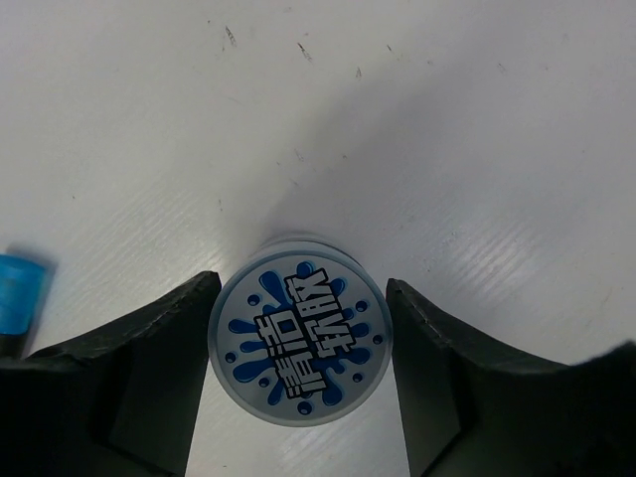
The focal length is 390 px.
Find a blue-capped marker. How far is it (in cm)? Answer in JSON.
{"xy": [21, 275], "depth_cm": 18.2}
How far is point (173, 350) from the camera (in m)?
0.102
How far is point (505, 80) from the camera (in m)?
0.199
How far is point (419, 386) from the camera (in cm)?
9.8
